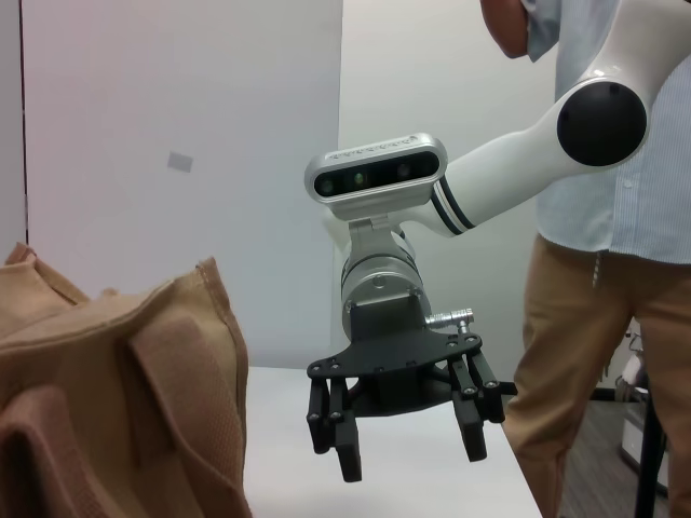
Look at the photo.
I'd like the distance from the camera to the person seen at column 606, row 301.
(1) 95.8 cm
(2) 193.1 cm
1
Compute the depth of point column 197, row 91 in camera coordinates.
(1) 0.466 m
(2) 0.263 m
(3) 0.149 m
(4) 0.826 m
4
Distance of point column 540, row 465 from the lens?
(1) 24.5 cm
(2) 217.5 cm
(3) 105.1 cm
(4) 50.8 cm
3
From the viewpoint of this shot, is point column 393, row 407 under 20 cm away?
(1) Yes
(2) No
2
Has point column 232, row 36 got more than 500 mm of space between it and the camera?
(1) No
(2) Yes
2
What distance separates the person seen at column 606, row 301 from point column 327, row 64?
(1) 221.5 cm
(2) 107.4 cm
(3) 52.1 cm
3
